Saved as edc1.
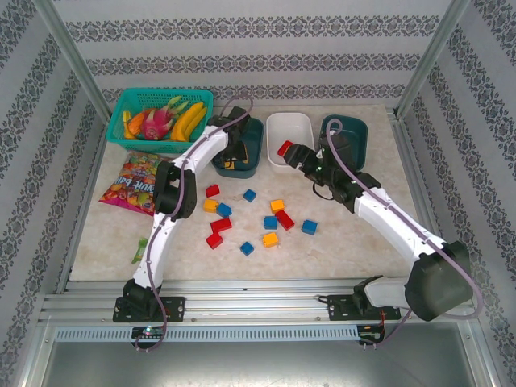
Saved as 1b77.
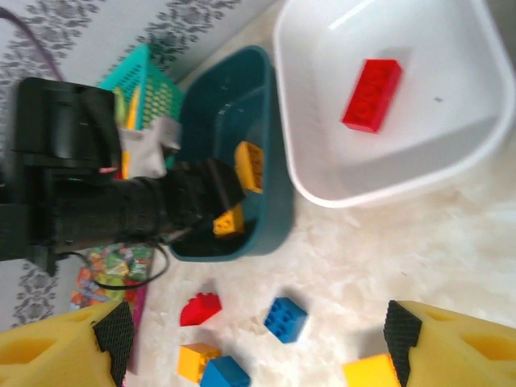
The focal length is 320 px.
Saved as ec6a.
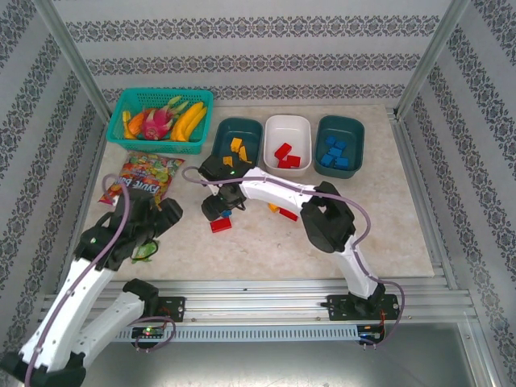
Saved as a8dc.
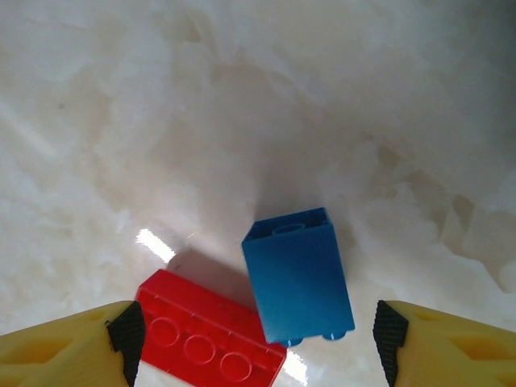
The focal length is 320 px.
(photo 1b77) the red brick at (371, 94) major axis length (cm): 6.8
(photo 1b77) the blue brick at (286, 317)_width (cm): 3.6
